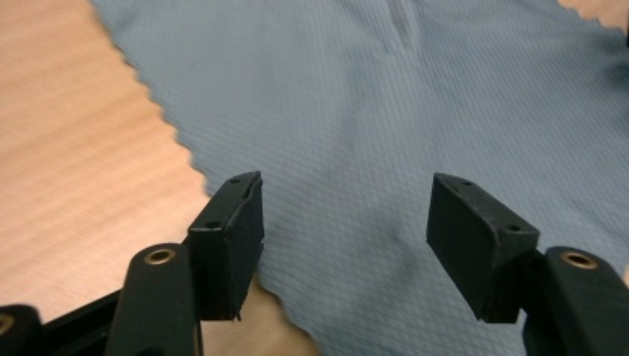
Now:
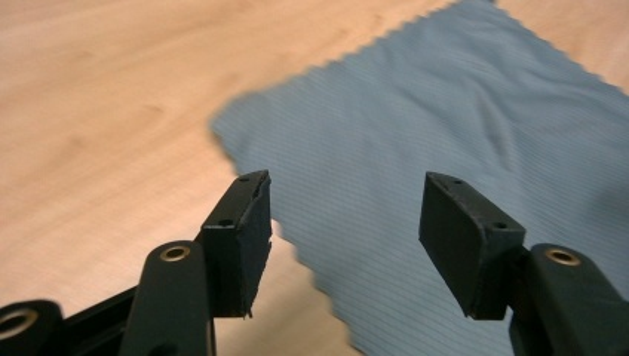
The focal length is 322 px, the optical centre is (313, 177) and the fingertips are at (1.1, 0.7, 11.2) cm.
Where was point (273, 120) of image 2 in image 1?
[163, 1]
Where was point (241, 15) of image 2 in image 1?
out of view
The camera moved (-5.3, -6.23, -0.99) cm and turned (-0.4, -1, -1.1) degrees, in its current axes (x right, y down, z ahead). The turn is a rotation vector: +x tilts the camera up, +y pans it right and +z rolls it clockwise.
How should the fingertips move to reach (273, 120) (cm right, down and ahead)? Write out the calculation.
Same point in image 1: (163, 1)
Lens distortion: small
With the camera's turn undone = (163, 1) rotated by (0.4, 1, 1.1) degrees = (173, -3)
Disparity in y = -3 - 120 = -123 px
Pixels from centre = -3 - 177 = -180 px
Depth = (focal length * move down - pixels from centre * move ahead) / disparity = (322 * (-6.23) - (-180) * (-0.99)) / (-123) = (-2006.06 - 178.2) / (-123) = -2184.26 / (-123) = 17.8 cm
Right of the camera = (x - centre x) * depth / focal length = (273 - 313) * 17.8 / 322 = -2.2 cm
Down from the camera = (y - centre y) * depth / focal length = (120 - 177) * 17.8 / 322 = -3.2 cm
From the fingertips = (right, down, depth) - fingertips = (-2.2, -3.2, 17.8) - (1.1, 0.7, 11.2) = (-3.3, -3.9, 6.6) cm
Between the fingers? no
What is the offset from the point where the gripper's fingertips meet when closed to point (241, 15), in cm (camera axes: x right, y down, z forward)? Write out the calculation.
Same point in image 1: out of view, so can't triangulate
Estimated depth ~ 22.5 cm
Right of the camera = (x - centre x) * depth / focal length = (241 - 313) * 22.5 / 322 = -5.0 cm
Down from the camera = (y - centre y) * depth / focal length = (15 - 177) * 22.5 / 322 = -11.3 cm
From the fingertips = (right, down, depth) - fingertips = (-5.0, -11.3, 22.5) - (1.1, 0.7, 11.2) = (-6.1, -12.0, 11.3) cm
Between the fingers? no
